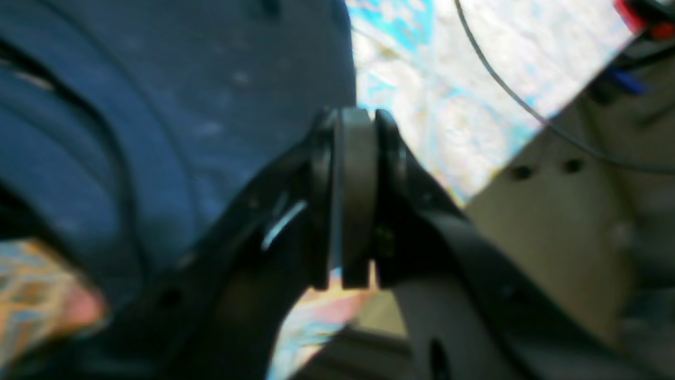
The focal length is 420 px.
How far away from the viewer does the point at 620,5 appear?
1.692 feet

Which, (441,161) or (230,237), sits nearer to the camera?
(230,237)

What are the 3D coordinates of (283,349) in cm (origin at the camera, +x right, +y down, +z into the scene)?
(-2.5, 7.3, 20.1)

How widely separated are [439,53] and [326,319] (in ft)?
0.653

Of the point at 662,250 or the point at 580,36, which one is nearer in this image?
the point at 580,36

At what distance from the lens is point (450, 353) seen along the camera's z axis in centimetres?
7.4

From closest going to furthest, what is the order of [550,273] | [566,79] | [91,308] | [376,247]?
[376,247] < [91,308] < [566,79] < [550,273]

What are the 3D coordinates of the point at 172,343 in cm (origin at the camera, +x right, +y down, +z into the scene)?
(-2.1, 2.0, 5.6)

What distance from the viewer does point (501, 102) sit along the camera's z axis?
326 mm

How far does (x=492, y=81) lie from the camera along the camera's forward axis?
1.068 feet

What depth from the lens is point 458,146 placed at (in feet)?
0.942

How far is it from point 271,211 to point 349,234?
0.077ft

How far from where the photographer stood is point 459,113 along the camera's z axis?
29.5cm

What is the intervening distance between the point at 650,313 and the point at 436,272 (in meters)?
2.288

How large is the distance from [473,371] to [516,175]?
1.698 metres

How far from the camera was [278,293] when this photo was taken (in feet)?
0.293

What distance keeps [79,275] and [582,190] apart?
2070mm

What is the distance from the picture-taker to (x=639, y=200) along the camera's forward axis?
2044 mm

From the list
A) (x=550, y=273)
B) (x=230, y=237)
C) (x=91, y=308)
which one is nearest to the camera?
(x=230, y=237)

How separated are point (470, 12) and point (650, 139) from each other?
1.819m

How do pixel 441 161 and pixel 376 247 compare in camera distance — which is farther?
pixel 441 161

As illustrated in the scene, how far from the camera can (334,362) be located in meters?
0.350

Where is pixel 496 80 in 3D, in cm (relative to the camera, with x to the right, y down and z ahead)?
(12.9, -8.9, 32.9)
